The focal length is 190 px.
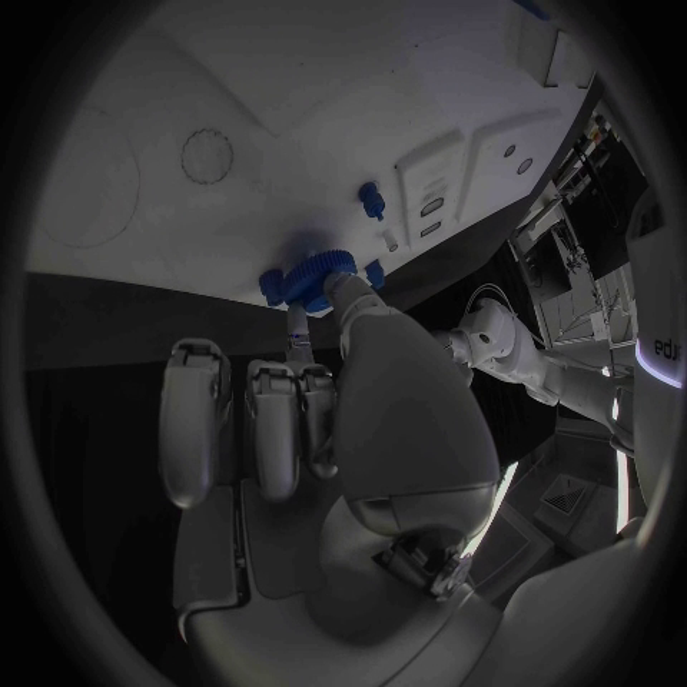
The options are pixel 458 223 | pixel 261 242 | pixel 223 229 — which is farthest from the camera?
pixel 458 223

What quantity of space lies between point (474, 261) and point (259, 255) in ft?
1.674

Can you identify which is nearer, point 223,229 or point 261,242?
point 223,229

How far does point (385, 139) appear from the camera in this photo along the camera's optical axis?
0.273ft

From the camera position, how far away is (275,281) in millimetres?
150

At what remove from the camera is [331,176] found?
0.096 m

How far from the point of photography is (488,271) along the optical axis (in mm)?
1108

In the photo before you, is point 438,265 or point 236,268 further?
point 438,265

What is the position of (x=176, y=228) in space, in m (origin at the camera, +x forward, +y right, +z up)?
(0.073, -0.086, 0.049)

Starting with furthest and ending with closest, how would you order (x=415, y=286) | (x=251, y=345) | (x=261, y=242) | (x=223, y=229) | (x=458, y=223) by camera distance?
(x=415, y=286)
(x=251, y=345)
(x=458, y=223)
(x=261, y=242)
(x=223, y=229)

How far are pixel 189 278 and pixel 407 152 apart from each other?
0.160 metres

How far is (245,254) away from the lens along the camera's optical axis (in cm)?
11.9

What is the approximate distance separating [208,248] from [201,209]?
1.04 inches

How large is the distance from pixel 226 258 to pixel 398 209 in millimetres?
139

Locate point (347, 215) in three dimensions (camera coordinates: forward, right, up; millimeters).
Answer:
(132, 6, 76)

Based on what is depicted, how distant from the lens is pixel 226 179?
70 millimetres

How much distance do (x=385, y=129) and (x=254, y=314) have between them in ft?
0.611

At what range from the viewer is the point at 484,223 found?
9.00 inches

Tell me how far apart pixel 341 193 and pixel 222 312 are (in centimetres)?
14.1

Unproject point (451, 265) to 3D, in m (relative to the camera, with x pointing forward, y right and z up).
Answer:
(0.365, 0.246, 0.135)

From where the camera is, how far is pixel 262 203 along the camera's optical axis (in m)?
0.093

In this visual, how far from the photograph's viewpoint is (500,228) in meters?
0.270

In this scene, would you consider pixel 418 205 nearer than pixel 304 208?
No
